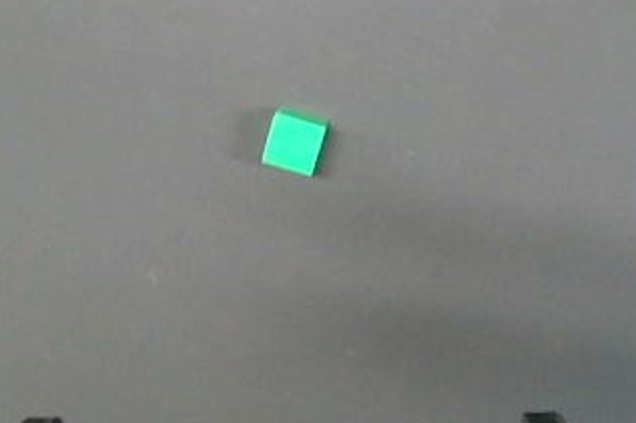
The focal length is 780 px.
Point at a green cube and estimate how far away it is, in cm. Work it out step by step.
Location: (293, 145)
Opposite edges: (286, 172), (303, 114)
Span in the image = sqrt((303 - 286)**2 + (172 - 114)**2) = 60 px
Physical span ~ 4.3 cm
Depth = focal length * physical span / span in the image = 780 * 4.3 / 60 = 55.9 cm
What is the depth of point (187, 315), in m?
0.587
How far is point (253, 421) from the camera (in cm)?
60.4
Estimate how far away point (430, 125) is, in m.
0.556
